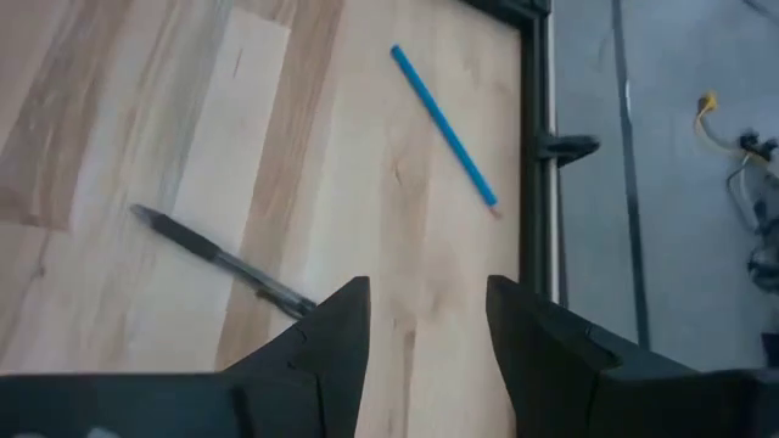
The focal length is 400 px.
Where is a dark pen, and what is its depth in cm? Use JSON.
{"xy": [290, 302], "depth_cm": 25.6}
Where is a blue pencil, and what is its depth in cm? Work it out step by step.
Location: (491, 200)
Endpoints: (393, 46), (496, 208)
Span in the image = √((496 - 393)² + (208 - 46)²) = 192 px
Actual span ≈ 16.6 cm
Distance from the camera = focal length · actual span / span in the image = 400 · 16.6 / 192 = 34.6 cm
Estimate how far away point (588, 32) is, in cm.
198.7
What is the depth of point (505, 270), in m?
0.337
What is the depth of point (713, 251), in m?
2.000
